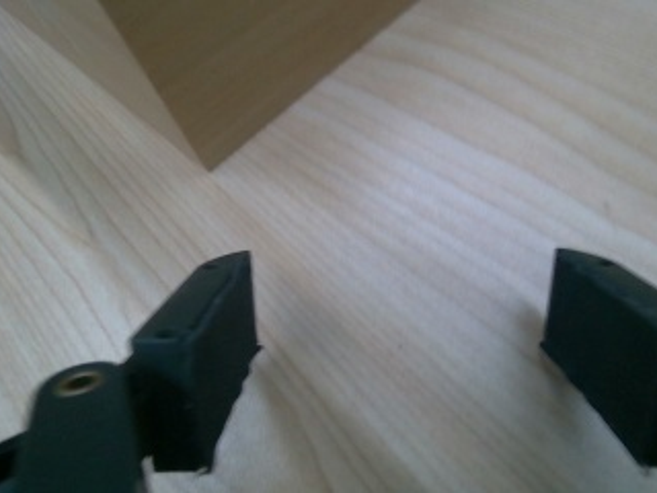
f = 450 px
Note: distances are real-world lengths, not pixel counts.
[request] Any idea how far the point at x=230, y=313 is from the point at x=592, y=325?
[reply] The real-world distance between the point at x=230, y=313 and the point at x=592, y=325 is approximately 6.2 centimeters.
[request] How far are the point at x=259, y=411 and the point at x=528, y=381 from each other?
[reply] A string stretched from the point at x=259, y=411 to the point at x=528, y=381 would measure 6.1 centimeters.
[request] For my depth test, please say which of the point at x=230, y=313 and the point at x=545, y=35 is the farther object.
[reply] As for the point at x=230, y=313 and the point at x=545, y=35, the farther away is the point at x=545, y=35.
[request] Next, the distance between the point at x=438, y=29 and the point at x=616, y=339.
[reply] A string stretched from the point at x=438, y=29 to the point at x=616, y=339 would measure 12.8 centimeters.
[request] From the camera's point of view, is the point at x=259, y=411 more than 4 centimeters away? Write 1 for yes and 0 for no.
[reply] 1
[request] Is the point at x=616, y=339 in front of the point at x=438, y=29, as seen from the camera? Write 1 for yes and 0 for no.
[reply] 1
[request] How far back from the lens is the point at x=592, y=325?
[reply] Measured from the camera, the point at x=592, y=325 is 7.2 centimeters away.
